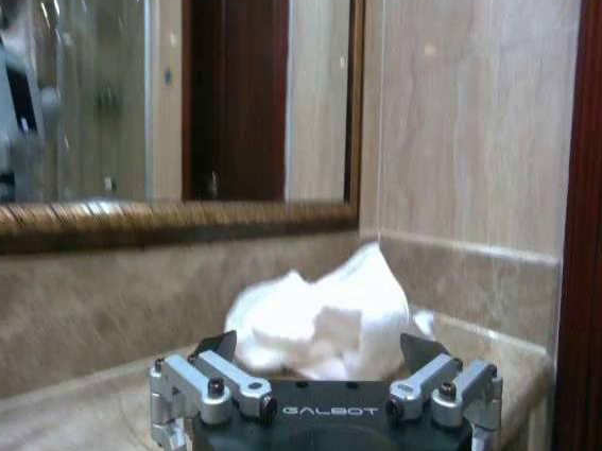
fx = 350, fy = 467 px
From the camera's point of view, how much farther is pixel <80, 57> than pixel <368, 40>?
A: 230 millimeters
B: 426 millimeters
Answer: B
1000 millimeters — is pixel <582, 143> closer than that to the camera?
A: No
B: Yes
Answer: B
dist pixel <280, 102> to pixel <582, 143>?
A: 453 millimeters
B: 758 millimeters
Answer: B
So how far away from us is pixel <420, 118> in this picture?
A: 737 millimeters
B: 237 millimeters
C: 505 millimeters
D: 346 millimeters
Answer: A
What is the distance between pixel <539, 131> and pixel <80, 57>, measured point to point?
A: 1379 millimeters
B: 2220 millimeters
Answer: A
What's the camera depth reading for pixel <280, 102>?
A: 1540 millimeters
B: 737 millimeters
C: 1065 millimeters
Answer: C
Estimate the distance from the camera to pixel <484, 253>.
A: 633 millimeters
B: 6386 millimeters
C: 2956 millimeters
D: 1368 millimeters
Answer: A
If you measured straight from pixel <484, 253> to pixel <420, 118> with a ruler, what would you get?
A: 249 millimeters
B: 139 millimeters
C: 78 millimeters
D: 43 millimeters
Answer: A
